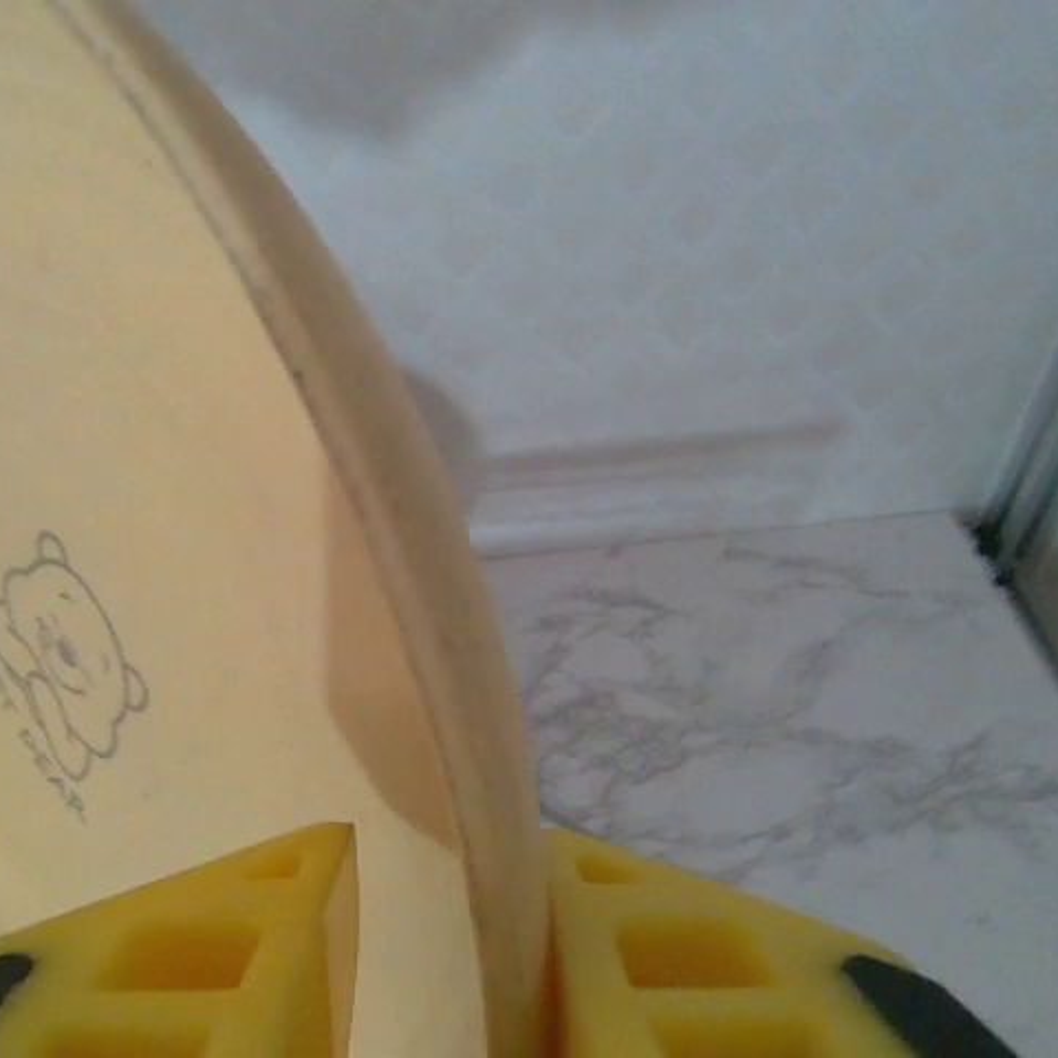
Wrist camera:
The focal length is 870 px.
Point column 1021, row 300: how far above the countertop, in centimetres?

18.0cm

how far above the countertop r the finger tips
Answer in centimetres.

41.3cm

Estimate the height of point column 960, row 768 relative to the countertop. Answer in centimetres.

0.0cm

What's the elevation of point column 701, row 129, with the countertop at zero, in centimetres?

31.1cm

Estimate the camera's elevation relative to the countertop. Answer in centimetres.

50.5cm

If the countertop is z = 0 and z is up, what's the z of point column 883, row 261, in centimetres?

21.9cm

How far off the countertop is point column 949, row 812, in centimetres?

0.0cm

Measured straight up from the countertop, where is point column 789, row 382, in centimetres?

13.8cm

